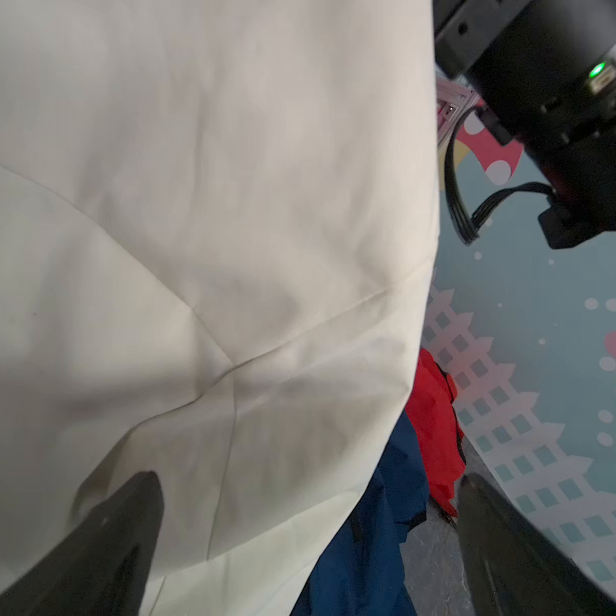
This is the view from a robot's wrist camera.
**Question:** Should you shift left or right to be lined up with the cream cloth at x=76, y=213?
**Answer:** The answer is left.

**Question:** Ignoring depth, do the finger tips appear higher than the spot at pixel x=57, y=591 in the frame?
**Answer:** Yes.

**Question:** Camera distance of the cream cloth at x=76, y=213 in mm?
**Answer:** The camera is 112 millimeters from the cream cloth at x=76, y=213.

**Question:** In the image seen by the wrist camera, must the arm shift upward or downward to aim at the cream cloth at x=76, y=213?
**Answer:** It has to go up to point at the cream cloth at x=76, y=213.

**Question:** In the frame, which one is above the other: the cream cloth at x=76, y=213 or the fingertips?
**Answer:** The cream cloth at x=76, y=213 appears above the fingertips in the frame.

